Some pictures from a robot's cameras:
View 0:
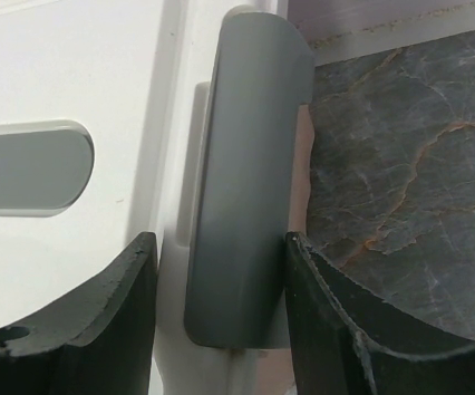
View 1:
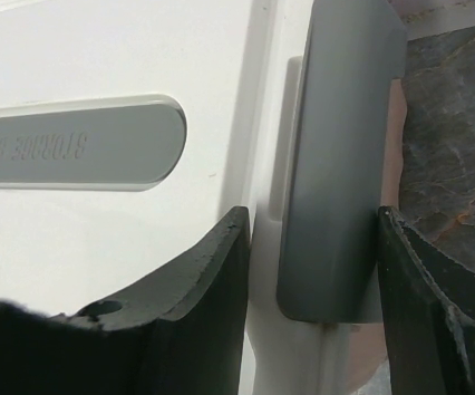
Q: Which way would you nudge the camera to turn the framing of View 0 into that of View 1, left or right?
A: left
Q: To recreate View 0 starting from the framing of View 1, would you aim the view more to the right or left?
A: right
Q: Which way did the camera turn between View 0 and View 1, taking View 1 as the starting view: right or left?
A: right
